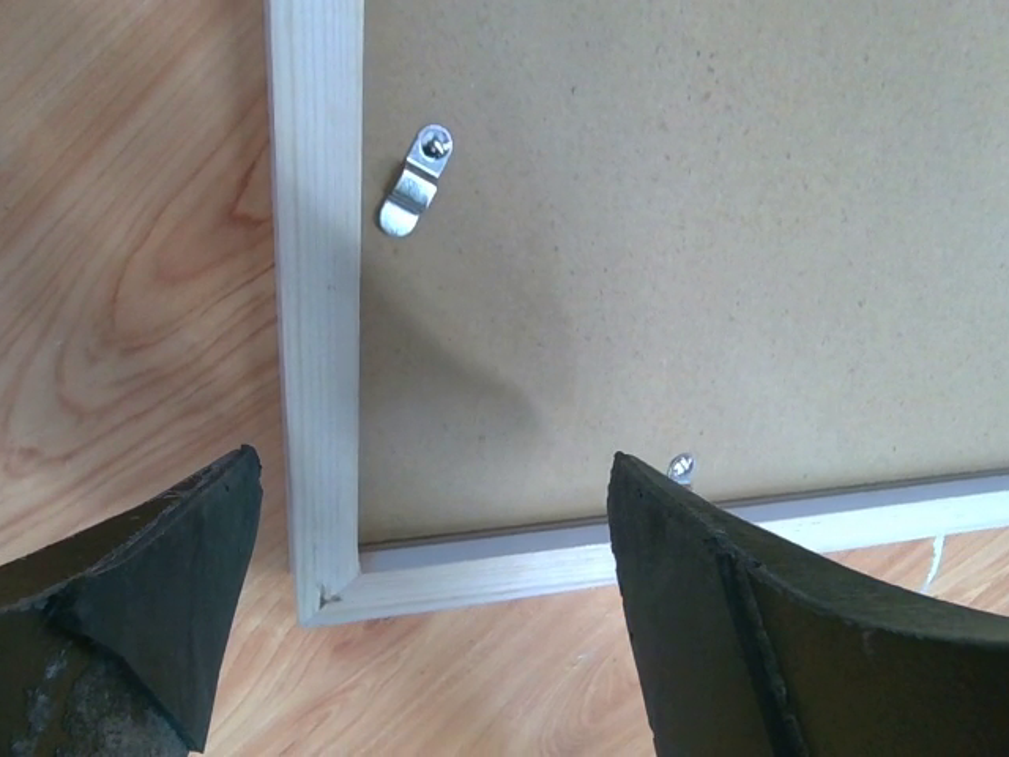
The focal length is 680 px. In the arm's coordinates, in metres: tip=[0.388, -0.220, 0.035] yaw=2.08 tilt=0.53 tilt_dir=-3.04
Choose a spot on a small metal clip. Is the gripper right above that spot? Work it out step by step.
Small metal clip: pixel (404, 205)
Going straight down, the gripper lands at: (410, 417)
Offset right in the picture ≈ -0.003 m
Offset up in the picture ≈ 0.053 m
Picture right, in the arm's axes = (cos(yaw), sin(yaw)) = (cos(2.08), sin(2.08)) = (-0.487, 0.873)
Picture up, in the arm's axes = (-sin(yaw), cos(yaw)) = (-0.873, -0.487)
Move = offset right × picture right + offset up × picture up = -0.003 × (-0.487, 0.873) + 0.053 × (-0.873, -0.487) = (-0.045, -0.028) m
New position = tip + move = (0.388, -0.220) + (-0.045, -0.028) = (0.343, -0.248) m
Distance to move = √((-0.045)² + (-0.028)²) = 0.053 m
Lined up (within 0.02 m)? 0.053 ≥ 0.02, so no
